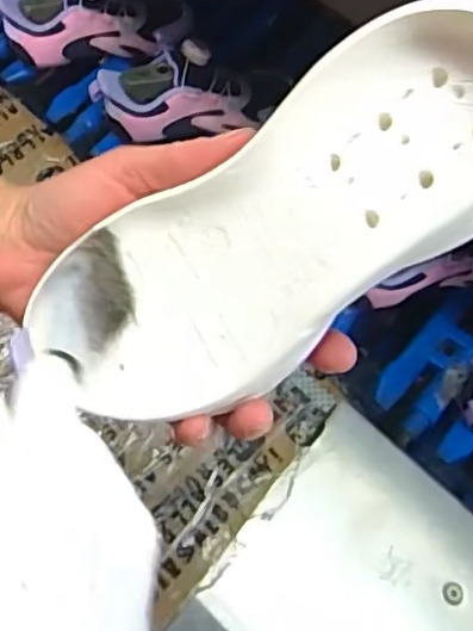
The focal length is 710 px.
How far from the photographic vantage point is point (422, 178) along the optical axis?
229mm

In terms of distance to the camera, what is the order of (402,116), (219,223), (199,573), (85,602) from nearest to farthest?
1. (85,602)
2. (402,116)
3. (219,223)
4. (199,573)

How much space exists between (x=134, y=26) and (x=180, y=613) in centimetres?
53.9

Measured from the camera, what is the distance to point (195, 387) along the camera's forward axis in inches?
10.40

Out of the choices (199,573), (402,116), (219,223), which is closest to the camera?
(402,116)

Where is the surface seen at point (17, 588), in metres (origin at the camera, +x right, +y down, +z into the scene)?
(-0.059, 0.073, 0.192)

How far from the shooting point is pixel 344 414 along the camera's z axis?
604 millimetres

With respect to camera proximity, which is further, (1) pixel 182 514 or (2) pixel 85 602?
(1) pixel 182 514

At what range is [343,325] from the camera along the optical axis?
67.2 cm

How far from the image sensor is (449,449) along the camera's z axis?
0.644 meters

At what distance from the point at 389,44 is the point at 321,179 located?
48 millimetres

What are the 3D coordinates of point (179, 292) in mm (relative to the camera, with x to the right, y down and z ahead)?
(-22, -9, 274)

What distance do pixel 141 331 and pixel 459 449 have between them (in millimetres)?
442

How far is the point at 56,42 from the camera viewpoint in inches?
26.69

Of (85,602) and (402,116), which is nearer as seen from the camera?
(85,602)

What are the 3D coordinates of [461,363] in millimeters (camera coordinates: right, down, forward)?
(194, 39, 657)

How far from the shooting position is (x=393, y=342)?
66.9cm

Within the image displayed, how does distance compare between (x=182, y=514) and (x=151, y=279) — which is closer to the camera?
(x=151, y=279)

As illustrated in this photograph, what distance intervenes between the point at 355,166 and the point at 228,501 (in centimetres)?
38.0

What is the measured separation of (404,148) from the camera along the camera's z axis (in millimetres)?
232

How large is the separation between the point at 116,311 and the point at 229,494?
324mm

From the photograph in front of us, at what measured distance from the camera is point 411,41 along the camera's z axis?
0.730 feet

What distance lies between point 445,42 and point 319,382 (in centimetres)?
41.0
